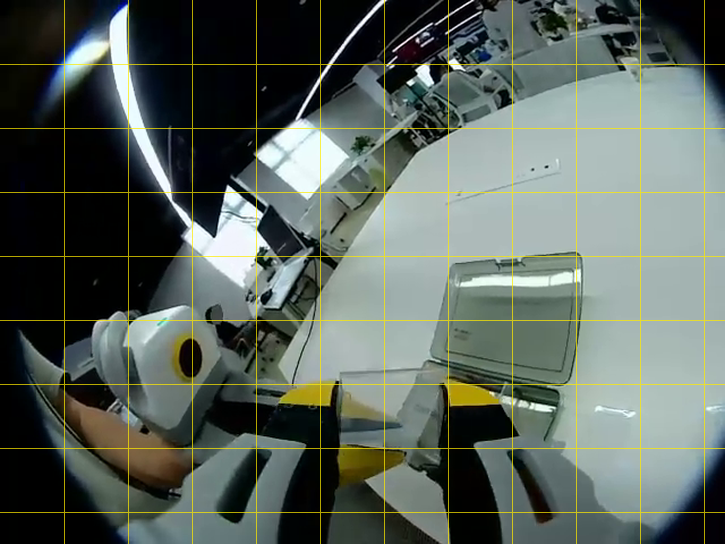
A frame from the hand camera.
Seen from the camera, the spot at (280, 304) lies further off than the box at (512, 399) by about 23.7 inches.
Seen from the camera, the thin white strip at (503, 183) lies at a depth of 17.1 inches.
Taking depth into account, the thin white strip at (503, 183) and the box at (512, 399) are 16.7 inches apart.
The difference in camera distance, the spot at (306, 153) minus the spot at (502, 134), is 142.7 inches.
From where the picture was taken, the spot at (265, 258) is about 103.6 inches away.
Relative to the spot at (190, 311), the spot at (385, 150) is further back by 135.9 inches.
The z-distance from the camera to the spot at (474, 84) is 52.3 inches.
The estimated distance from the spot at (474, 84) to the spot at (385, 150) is 94.2 inches.
